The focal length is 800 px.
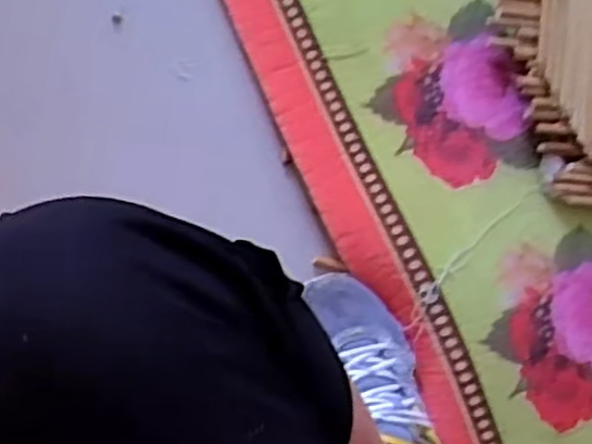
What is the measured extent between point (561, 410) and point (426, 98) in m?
0.29

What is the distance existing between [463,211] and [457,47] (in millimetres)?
152

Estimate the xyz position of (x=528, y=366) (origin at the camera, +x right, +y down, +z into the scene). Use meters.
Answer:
(0.193, 0.121, 0.658)

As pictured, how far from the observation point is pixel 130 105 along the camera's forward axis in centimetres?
70.1

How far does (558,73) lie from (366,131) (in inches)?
6.95

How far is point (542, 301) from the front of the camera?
68.0 cm

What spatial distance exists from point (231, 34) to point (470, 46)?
21.1 cm

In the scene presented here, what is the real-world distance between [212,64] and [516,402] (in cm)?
38.5

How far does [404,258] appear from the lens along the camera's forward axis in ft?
2.20

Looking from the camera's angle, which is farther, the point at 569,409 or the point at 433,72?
the point at 433,72

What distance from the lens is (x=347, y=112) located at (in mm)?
708

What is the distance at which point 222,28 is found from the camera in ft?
2.35

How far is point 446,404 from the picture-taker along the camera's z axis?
25.54 inches

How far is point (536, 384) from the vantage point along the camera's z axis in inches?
25.79

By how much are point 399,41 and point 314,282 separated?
23.1 centimetres

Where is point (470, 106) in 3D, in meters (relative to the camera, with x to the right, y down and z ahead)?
(0.155, -0.099, 0.729)

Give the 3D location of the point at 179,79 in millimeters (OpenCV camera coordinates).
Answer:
(-100, -120, 705)

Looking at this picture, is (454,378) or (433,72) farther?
(433,72)

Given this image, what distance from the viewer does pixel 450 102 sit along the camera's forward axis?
0.73 m

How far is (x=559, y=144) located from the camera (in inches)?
28.17
